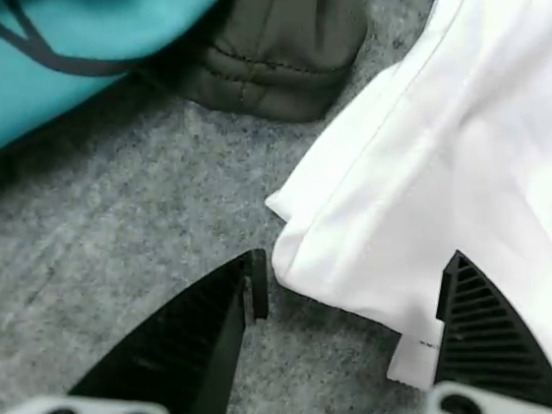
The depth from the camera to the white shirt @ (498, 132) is 0.150 m.
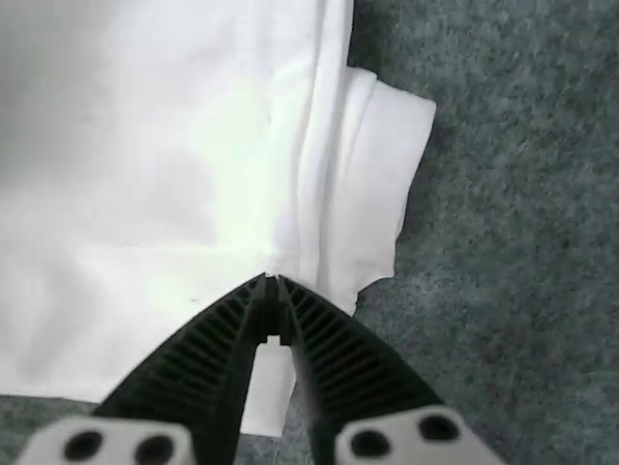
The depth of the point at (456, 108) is 0.137 m.
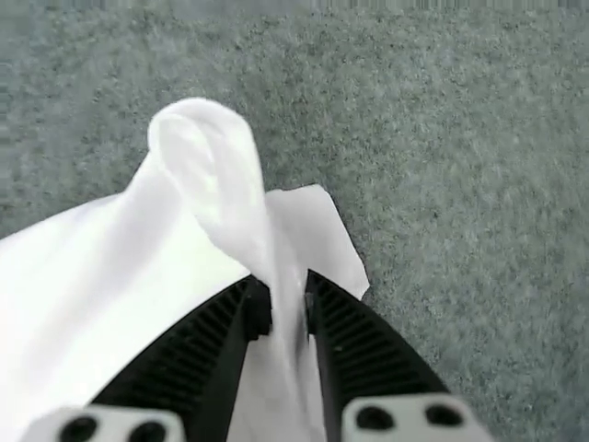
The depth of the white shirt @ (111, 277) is 0.154 m.
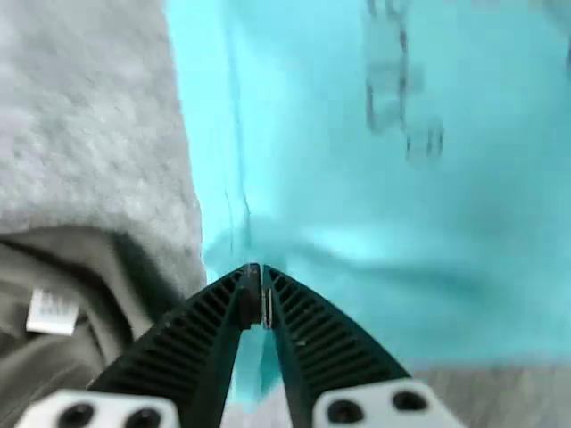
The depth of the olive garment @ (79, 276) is 0.149 m.
